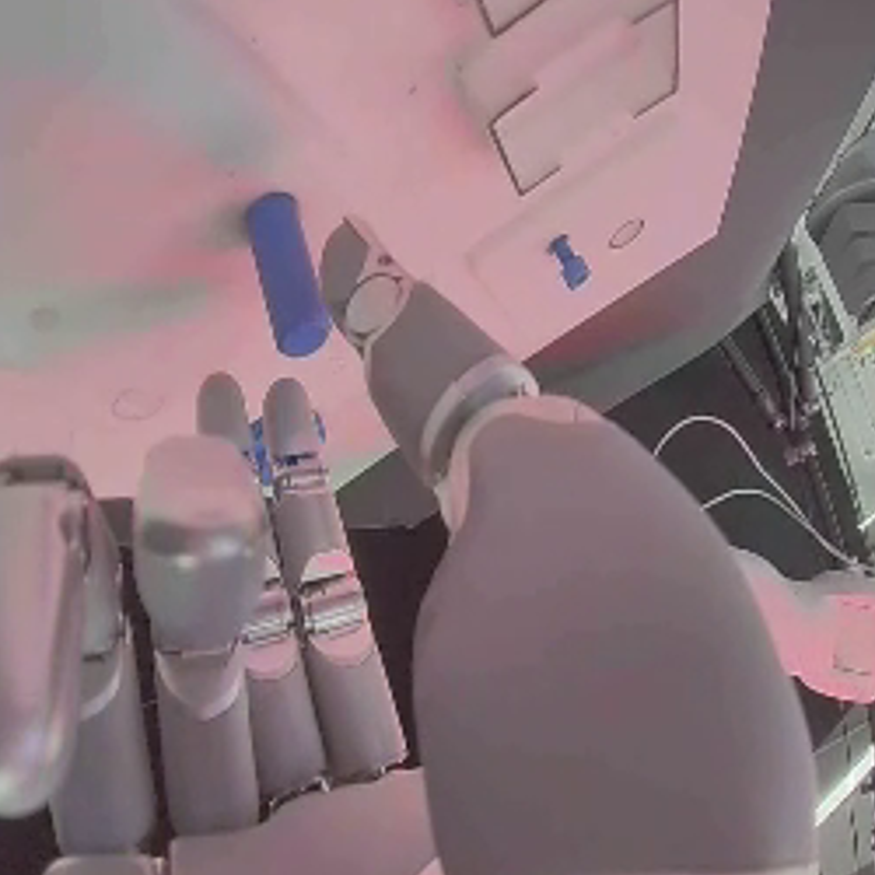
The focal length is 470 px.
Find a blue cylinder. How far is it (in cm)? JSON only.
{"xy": [288, 274], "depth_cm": 11.9}
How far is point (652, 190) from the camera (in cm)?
21.1
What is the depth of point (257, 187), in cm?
12.8
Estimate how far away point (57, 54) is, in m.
0.067
